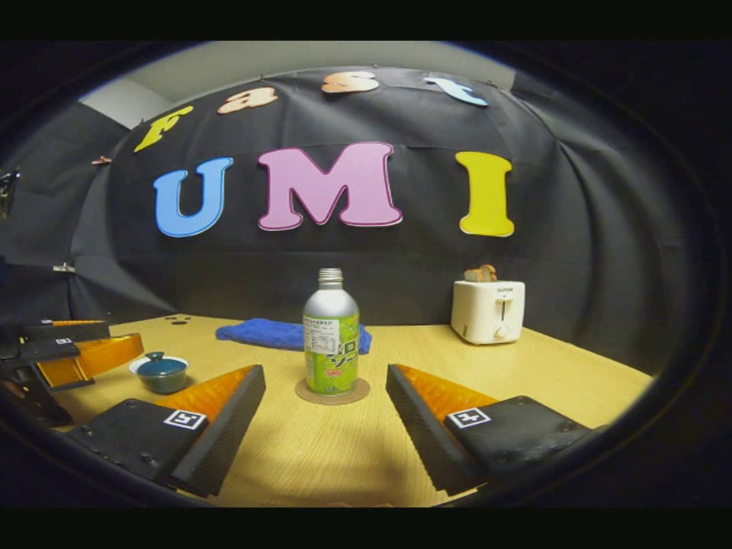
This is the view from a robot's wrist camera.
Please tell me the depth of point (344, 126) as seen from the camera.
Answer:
approximately 492 mm
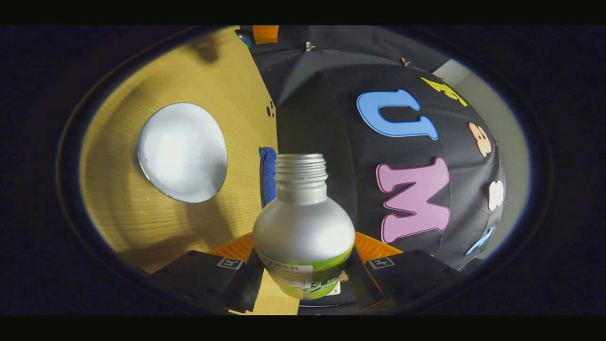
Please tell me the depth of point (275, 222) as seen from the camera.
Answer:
approximately 82 mm
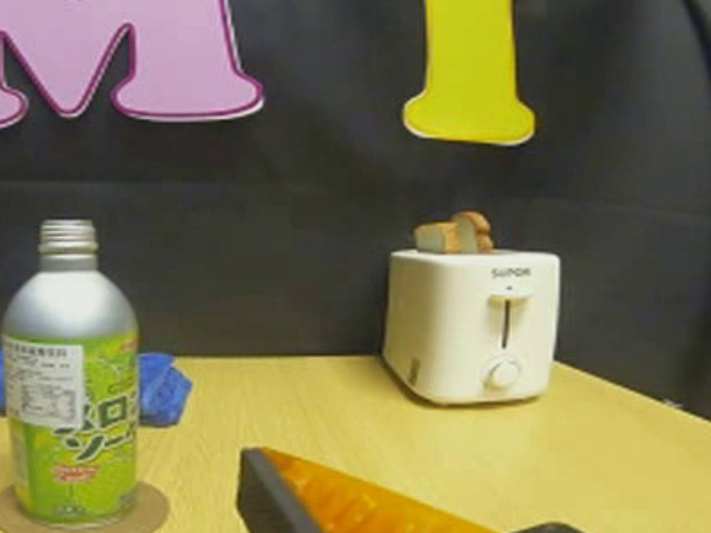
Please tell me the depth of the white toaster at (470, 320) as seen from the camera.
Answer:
approximately 470 mm
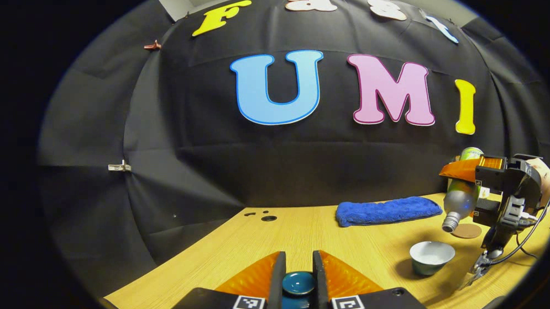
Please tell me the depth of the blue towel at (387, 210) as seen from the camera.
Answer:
approximately 469 mm
